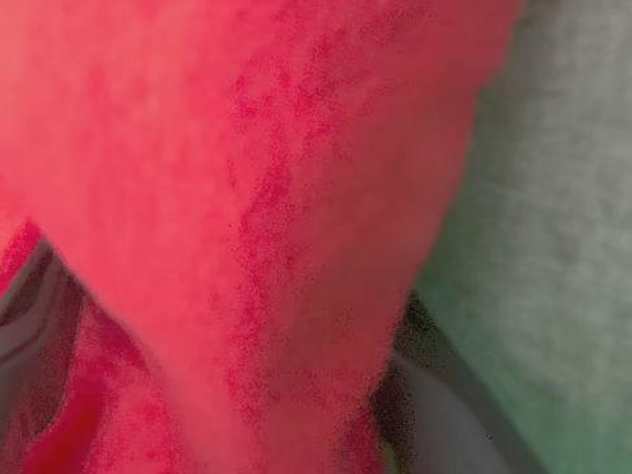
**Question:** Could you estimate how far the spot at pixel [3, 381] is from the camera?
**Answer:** 7.2 cm

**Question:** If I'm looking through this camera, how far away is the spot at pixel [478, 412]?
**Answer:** 7.6 cm

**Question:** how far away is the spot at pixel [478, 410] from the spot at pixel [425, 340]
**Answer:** 1.1 cm

